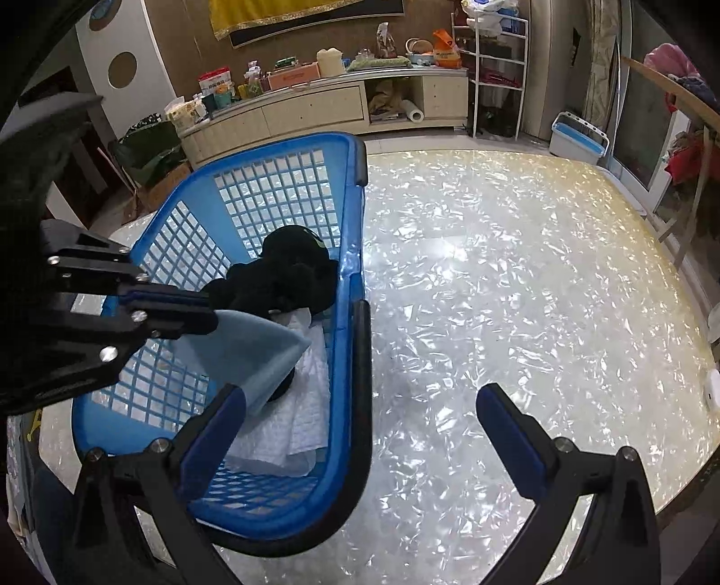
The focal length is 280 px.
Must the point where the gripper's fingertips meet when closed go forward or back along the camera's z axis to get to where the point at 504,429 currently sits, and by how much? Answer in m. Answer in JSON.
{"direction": "back", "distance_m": 0.051}

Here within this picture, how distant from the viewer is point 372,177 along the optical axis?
1.279 ft

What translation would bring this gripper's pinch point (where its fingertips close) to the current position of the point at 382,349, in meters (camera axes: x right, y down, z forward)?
(0.016, 0.000, 0.104)

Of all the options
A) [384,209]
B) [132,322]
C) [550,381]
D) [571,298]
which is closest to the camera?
[132,322]

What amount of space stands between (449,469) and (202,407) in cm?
20.8

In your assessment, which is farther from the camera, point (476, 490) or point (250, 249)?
point (250, 249)

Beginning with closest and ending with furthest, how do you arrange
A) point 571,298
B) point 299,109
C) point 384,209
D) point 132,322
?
point 132,322 < point 571,298 < point 384,209 < point 299,109

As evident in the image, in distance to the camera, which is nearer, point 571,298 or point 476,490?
point 476,490

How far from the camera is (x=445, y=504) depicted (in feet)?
0.515

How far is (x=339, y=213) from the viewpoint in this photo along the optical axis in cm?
25.2

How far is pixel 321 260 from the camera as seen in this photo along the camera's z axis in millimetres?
227

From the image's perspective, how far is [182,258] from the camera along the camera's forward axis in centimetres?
20.0

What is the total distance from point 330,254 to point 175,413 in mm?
218

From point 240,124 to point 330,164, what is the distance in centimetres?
148.6

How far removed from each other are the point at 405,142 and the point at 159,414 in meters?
1.564

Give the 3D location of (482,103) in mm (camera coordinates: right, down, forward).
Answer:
(716, -1210, 1196)

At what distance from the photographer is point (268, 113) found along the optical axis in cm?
117.5

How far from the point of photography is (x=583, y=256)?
25.9 cm

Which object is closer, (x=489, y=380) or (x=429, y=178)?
(x=489, y=380)

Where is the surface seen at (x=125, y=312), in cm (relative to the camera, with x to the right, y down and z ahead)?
(-11.5, 0.3, 9.7)

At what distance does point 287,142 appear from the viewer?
0.199 m

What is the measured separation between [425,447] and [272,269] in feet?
0.598

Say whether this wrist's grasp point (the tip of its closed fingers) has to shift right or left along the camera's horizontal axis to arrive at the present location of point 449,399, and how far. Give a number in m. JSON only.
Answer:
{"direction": "right", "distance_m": 0.068}

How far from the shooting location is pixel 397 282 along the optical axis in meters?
0.270

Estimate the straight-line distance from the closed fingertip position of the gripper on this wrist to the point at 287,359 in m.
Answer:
0.068

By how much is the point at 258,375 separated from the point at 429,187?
1.059ft

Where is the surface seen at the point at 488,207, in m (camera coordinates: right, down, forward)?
(0.165, -0.129, 0.318)
